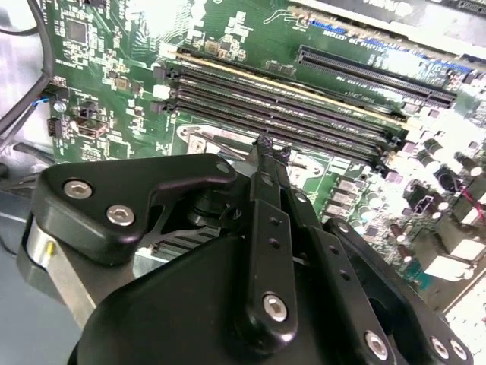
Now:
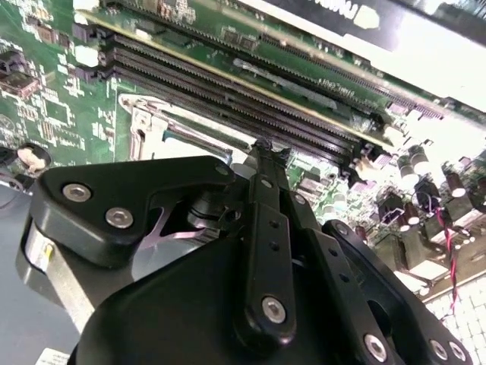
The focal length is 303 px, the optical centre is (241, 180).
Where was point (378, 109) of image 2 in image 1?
[395, 110]
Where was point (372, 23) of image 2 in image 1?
[407, 11]
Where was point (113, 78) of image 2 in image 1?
[174, 112]
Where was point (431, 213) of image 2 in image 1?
[458, 192]
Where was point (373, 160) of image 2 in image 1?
[401, 149]
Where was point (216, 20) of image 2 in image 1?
[262, 57]
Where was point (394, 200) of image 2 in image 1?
[421, 192]
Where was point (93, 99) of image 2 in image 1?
[153, 135]
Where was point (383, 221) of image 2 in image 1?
[415, 211]
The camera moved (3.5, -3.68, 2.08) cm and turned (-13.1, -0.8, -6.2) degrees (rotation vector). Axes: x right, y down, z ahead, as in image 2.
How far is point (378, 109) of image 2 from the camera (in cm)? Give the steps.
Match in image 1: (395, 110)
Lens distortion: small
With the camera's turn undone = (395, 110) rotated by (13.1, 0.8, 6.2) degrees = (424, 50)
Parallax in y = 50 − 109 = -59 px
Pixels from centre = 50 − 180 = -130 px
Depth = (focal length × move down − pixels from centre × move ahead) ÷ parallax = (303 × (-3.68) − (-130) × 2.08) ÷ (-59) = (-1115.04 − (-270.4)) ÷ (-59) = -844.64 ÷ (-59) = 14.3 cm
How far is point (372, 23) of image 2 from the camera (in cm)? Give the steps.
Match in image 1: (407, 11)
Lens distortion: small
With the camera's turn undone = (407, 11) rotated by (13.1, 0.8, 6.2) degrees = (466, -73)
Parallax in y = -73 − 23 = -96 px
Pixels from centre = -73 − 180 = -253 px
Depth = (focal length × move down − pixels from centre × move ahead) ÷ parallax = (303 × (-3.68) − (-253) × 2.08) ÷ (-96) = (-1115.04 − (-526.24)) ÷ (-96) = -588.8 ÷ (-96) = 6.1 cm
